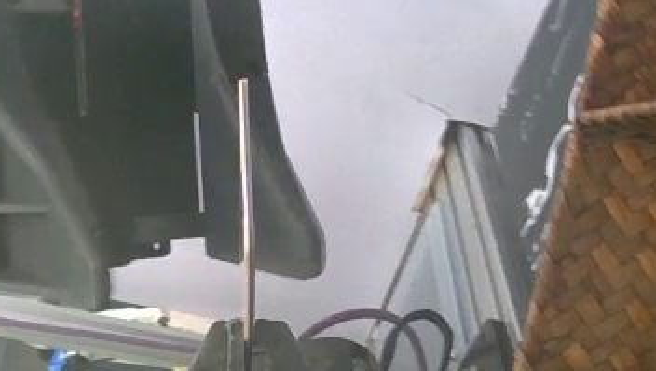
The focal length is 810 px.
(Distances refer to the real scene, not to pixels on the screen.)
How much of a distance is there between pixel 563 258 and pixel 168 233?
14.2 cm

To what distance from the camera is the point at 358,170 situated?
2.400 feet

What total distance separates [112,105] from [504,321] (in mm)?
337

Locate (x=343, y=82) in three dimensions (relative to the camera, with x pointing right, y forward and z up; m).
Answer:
(0.011, 0.678, 0.084)

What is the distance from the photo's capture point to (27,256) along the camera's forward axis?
22.5cm

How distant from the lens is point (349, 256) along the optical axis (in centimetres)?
79.1

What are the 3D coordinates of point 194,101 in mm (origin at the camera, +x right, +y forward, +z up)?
(-46, 277, 29)

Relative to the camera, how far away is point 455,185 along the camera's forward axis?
68.3 cm

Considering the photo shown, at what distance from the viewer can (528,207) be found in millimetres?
515

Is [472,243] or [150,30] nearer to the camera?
[150,30]

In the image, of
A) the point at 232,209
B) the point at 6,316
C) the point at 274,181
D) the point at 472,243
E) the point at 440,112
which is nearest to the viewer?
the point at 274,181

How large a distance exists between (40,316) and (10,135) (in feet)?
1.965

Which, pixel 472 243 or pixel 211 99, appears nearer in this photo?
pixel 211 99

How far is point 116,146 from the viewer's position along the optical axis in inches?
10.47

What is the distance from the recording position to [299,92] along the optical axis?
2.241 feet

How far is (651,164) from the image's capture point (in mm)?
306

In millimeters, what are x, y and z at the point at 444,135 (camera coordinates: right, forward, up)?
(98, 709, 42)

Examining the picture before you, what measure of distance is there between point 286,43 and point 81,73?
40.5 centimetres

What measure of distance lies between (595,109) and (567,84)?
8.21 inches

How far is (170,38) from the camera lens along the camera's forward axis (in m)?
0.273

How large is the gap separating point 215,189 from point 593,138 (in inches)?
5.43

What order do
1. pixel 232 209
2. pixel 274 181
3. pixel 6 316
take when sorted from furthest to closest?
pixel 6 316
pixel 232 209
pixel 274 181

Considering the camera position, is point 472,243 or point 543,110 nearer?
point 543,110
